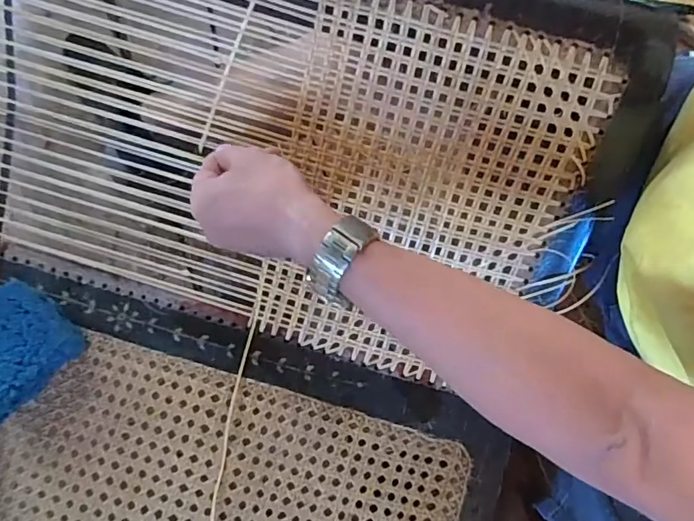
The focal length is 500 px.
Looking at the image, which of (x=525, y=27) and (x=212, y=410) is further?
(x=212, y=410)

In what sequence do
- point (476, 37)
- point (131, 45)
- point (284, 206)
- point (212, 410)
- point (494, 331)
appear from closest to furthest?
point (494, 331)
point (284, 206)
point (476, 37)
point (131, 45)
point (212, 410)

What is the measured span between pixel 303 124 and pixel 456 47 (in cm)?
13.4

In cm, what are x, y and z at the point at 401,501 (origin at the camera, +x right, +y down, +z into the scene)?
(4.9, 21.3, 43.9)

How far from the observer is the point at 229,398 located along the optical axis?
45.3 centimetres

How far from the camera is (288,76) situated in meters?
0.402

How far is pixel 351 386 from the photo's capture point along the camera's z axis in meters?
0.457

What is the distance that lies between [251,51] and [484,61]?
182 millimetres

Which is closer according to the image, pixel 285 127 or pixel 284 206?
pixel 284 206

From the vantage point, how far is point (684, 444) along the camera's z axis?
0.762 feet

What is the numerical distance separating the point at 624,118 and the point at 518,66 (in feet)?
0.396

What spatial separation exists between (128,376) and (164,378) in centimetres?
3.2

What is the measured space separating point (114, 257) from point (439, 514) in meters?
0.375

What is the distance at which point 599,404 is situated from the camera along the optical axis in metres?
0.268

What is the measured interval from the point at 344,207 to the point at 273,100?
0.106 metres

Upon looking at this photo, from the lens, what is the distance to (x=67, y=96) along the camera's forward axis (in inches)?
17.14

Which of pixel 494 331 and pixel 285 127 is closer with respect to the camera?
pixel 494 331

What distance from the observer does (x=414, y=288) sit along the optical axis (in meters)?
0.301

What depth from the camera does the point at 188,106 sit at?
0.423 m

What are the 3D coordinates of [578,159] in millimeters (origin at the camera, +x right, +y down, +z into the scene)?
(183, -80, 389)

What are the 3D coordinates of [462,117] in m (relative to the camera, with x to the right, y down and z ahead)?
(0.091, -0.113, 0.392)

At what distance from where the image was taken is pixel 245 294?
0.463 meters

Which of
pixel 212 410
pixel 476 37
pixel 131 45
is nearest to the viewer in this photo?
pixel 476 37
